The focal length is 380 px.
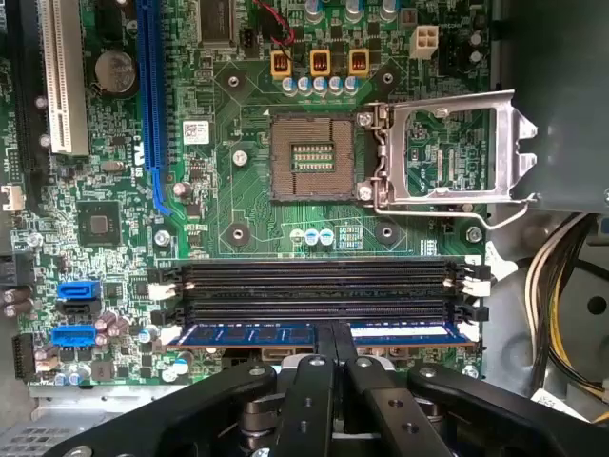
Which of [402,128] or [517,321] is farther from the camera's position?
[517,321]

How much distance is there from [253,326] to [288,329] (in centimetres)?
1.8

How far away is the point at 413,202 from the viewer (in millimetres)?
173

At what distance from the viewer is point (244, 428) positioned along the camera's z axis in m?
0.105

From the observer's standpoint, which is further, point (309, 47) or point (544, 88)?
point (309, 47)

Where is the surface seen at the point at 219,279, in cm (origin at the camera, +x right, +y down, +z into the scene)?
(-4.3, 2.3, 18.8)

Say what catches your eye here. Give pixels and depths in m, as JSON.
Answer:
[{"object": "ram", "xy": [249, 333], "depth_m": 0.181}]

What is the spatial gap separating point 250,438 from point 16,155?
7.25 inches

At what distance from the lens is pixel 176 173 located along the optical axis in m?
0.189

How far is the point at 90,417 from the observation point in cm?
20.3

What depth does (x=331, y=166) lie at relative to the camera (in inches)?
7.30

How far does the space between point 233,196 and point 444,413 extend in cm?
13.3

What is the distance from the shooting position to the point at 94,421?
199mm

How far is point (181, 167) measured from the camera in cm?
18.9

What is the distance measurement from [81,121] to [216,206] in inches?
3.03

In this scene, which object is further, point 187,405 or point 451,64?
point 451,64

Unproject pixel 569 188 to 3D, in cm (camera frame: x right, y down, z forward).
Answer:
(9.9, -1.7, 13.9)

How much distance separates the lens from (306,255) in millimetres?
191
